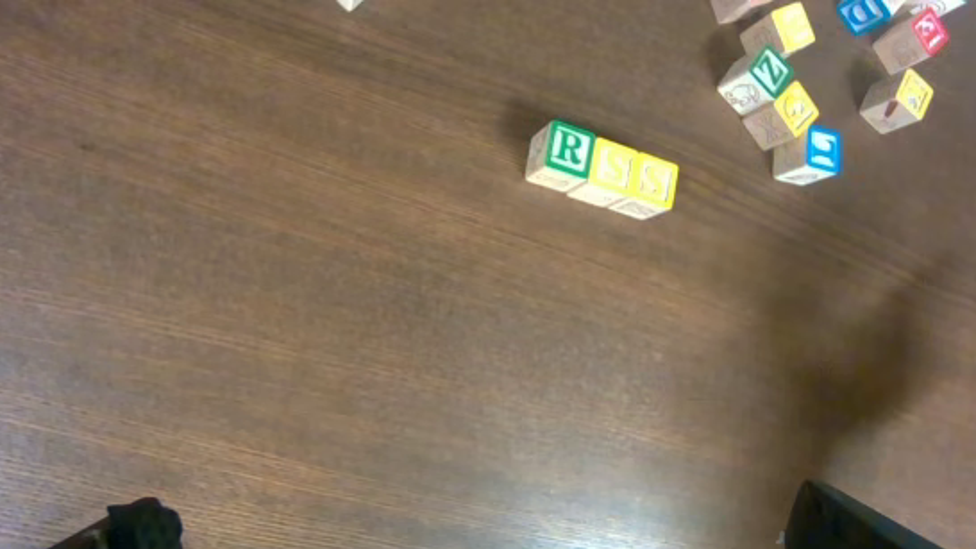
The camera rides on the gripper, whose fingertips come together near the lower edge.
How far are the pincers' tips from the end yellow-faced wooden cube located at (656, 183)? Give it in inches. Tell me briefly.
12.6 inches in a straight line.
What horizontal-and-vertical displacement aligns the gripper with the green-and-white-faced small wooden cube located at (563, 149)? Give it in inches. Tell me briefly.
2.3 inches right and 0.5 inches up, roughly.
Along the gripper's pointing direction, would the green-and-white-faced small wooden cube located at (563, 149) lie beyond a 6 inches advance? Return a boolean.
True
